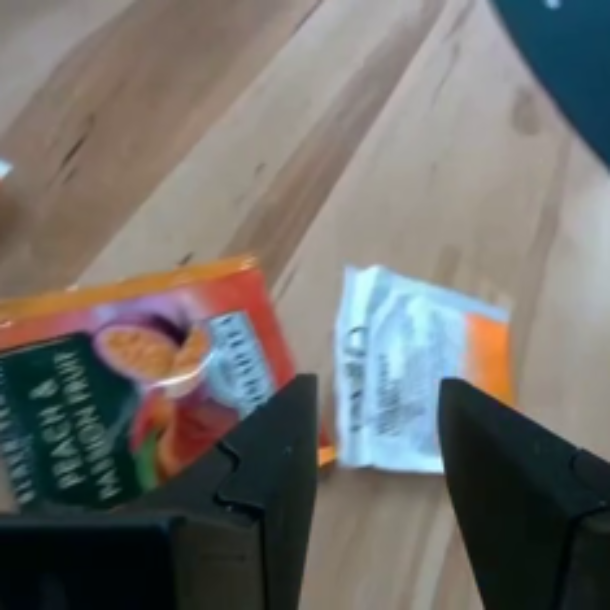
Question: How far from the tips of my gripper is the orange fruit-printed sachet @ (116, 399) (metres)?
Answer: 0.070 metres

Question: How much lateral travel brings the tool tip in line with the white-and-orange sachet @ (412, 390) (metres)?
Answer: right 0.014 metres

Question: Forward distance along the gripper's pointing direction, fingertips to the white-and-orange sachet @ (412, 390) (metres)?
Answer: 0.066 metres

